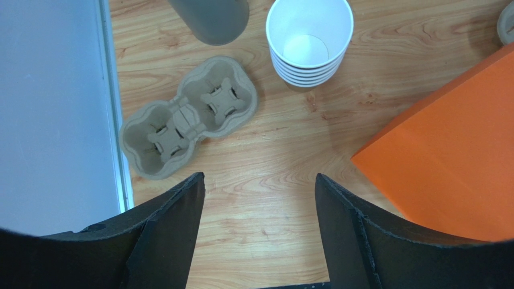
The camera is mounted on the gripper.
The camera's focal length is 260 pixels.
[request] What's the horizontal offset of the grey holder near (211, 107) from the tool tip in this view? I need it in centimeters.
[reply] 7.9 cm to the left
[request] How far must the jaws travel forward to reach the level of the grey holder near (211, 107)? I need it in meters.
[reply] 0.231 m
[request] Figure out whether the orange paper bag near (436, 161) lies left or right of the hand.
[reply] Right
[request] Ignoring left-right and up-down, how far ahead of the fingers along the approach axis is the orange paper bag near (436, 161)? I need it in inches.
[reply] 3.0 in
